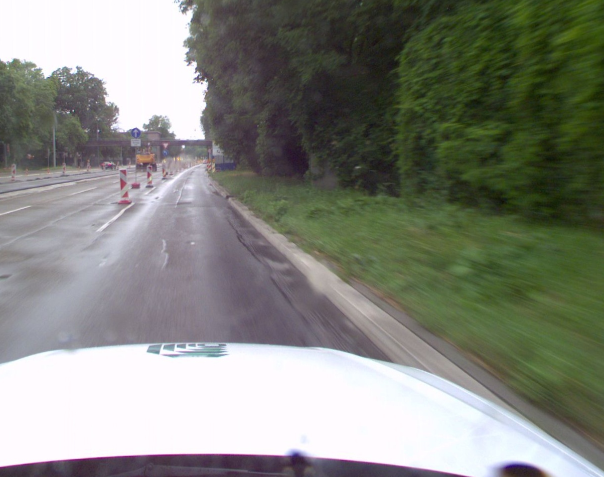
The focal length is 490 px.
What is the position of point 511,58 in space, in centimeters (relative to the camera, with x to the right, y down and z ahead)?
(360, -322, 952)

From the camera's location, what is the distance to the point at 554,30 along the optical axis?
7.34m

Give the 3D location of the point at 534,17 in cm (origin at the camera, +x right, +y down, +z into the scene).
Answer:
(325, -321, 772)

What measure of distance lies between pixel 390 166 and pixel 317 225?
7.29 m

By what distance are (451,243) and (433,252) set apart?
348 mm

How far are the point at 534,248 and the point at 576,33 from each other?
9.28ft

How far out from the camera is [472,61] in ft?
32.7

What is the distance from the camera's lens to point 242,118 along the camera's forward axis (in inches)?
989

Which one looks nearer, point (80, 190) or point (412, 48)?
point (412, 48)

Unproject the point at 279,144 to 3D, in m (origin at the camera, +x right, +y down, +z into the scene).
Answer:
(-1.25, -4.54, 24.08)

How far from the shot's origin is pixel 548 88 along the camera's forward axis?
771 cm

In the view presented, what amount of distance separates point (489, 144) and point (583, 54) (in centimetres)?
353

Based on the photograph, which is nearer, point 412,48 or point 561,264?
point 561,264

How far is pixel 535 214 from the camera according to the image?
28.3 ft

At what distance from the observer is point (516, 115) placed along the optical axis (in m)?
8.15

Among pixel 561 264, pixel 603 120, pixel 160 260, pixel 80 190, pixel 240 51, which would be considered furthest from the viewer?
pixel 80 190

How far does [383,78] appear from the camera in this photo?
1587cm

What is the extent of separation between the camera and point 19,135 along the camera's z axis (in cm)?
5893

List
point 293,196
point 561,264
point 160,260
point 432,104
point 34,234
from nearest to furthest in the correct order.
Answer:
point 561,264 < point 160,260 < point 34,234 < point 432,104 < point 293,196

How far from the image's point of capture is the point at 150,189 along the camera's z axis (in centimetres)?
2420

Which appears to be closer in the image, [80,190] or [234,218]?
[234,218]

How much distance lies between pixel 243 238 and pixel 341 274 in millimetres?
3657

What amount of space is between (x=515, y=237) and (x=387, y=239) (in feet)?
4.63
